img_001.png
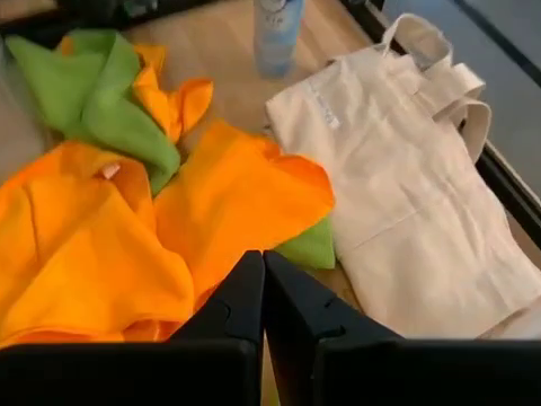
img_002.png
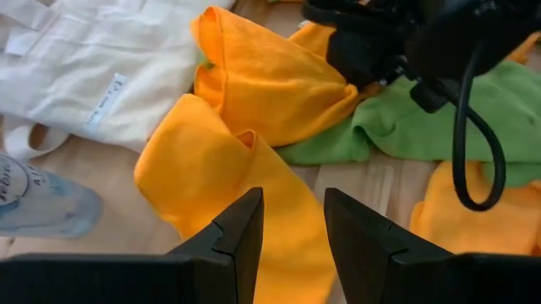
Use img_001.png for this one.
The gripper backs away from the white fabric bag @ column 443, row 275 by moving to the left.
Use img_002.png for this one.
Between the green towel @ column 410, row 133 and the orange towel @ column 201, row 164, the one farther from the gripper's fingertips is the green towel.
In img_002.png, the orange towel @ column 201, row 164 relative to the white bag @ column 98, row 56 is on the right.
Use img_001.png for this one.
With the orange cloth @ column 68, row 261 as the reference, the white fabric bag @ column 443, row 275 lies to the right in the picture.
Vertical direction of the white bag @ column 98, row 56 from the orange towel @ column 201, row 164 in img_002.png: up
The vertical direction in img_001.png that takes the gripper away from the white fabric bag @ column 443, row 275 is up.
